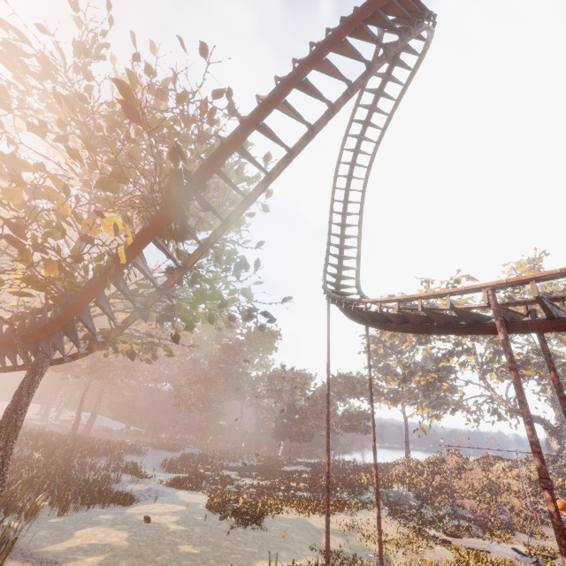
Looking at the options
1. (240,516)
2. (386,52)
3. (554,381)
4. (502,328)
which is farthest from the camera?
(240,516)

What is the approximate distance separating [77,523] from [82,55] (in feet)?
70.9

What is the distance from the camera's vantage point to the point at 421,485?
115 feet

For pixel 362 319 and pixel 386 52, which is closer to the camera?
pixel 386 52

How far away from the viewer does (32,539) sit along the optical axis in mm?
12047

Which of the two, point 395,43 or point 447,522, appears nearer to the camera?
point 395,43

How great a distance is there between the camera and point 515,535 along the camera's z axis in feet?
78.4

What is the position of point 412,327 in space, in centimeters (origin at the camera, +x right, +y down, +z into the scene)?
(457, 158, 998)

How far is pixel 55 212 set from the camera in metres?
9.97

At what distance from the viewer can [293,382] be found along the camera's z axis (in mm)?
66312

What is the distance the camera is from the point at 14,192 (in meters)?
6.00

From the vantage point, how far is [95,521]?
15.3 meters

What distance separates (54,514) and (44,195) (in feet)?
57.5

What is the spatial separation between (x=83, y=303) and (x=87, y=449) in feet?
128

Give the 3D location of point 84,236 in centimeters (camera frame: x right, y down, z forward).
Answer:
(-583, -136, 831)

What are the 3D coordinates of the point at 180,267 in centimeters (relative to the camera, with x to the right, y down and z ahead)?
(-299, -45, 827)

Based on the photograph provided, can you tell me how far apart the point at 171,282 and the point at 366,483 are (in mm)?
37000

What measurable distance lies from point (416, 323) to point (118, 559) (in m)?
15.1

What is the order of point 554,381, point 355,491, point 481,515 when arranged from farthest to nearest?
point 355,491 → point 481,515 → point 554,381

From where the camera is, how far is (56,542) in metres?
12.3

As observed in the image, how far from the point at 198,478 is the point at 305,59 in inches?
1352

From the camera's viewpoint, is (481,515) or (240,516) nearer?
(240,516)

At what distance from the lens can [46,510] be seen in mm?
15828
